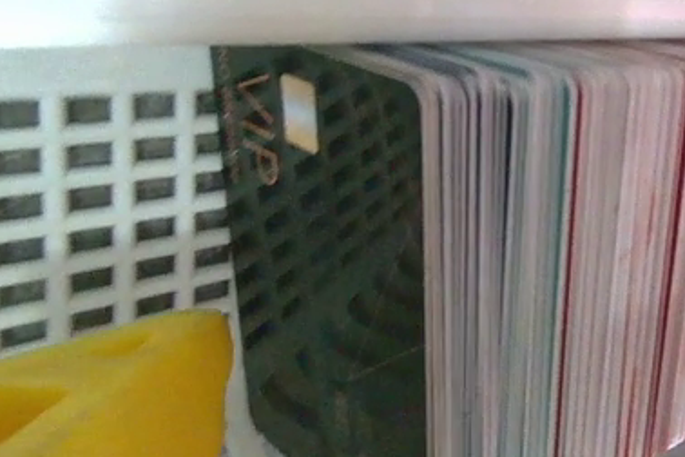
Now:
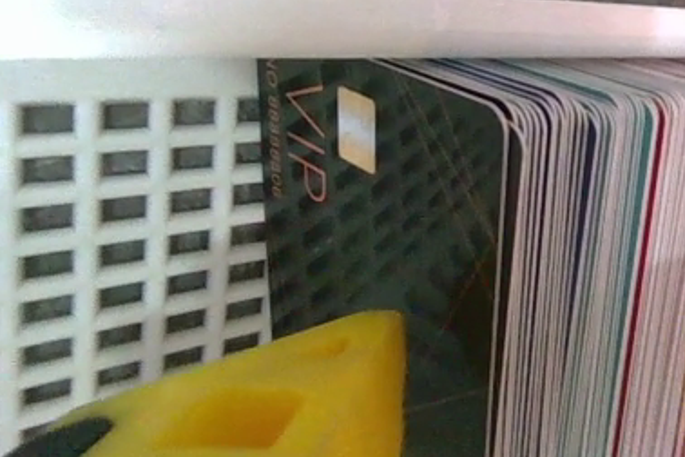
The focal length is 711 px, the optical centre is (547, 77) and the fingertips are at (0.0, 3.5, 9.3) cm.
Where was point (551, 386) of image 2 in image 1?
[488, 343]
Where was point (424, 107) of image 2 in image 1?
[372, 95]
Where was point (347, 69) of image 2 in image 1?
[300, 63]
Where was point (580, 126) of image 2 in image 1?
[499, 100]
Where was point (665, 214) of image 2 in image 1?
[591, 183]
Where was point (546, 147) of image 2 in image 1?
[466, 121]
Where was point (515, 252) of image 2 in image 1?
[443, 222]
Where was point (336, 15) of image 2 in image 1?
[269, 5]
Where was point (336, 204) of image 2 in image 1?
[298, 191]
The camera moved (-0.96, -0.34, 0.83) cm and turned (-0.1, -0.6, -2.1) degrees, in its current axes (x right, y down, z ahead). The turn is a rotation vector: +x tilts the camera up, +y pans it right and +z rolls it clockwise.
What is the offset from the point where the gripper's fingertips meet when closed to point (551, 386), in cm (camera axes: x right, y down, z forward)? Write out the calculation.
In image 1: (488, 343)
Lens distortion: small
Without the rotation = (488, 343) rotated by (0.1, 0.6, 2.1) degrees = (486, 339)
Parallax in x = 486 - 551 = -65 px
Pixels from centre = 486 - 547 = -61 px
Depth = (focal length · move right - pixels from centre · move ahead) / parallax = (711 · (-0.96) - (-61) · 0.83) / (-65) = (-682.56 - (-50.63)) / (-65) = -631.93 / (-65) = 9.7 cm
Right of the camera = (x - centre x) · depth / focal length = (551 - 547) · 9.7 / 711 = 0.1 cm
Down from the camera = (y - centre y) · depth / focal length = (386 - 77) · 9.7 / 711 = 4.2 cm
Offset = (right, down, depth) - fingertips = (0.1, 4.2, 9.7) - (0.0, 3.5, 9.3) = (0.1, 0.7, 0.4) cm
Between the fingers? yes
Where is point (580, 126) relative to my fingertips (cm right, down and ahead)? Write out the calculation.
In image 1: (499, 100)
Lens distortion: small
Without the rotation = (499, 100) rotated by (0.1, 0.6, 2.1) degrees = (506, 97)
Parallax in x = 506 - 580 = -74 px
Pixels from centre = 506 - 547 = -41 px
Depth = (focal length · move right - pixels from centre · move ahead) / parallax = (711 · (-0.96) - (-41) · 0.83) / (-74) = (-682.56 - (-34.03)) / (-74) = -648.53 / (-74) = 8.8 cm
Right of the camera = (x - centre x) · depth / focal length = (580 - 547) · 8.8 / 711 = 0.4 cm
Down from the camera = (y - centre y) · depth / focal length = (126 - 77) · 8.8 / 711 = 0.6 cm
Offset = (right, down, depth) - fingertips = (0.4, 0.6, 8.8) - (0.0, 3.5, 9.3) = (0.4, -2.9, -0.5) cm
Between the fingers? no
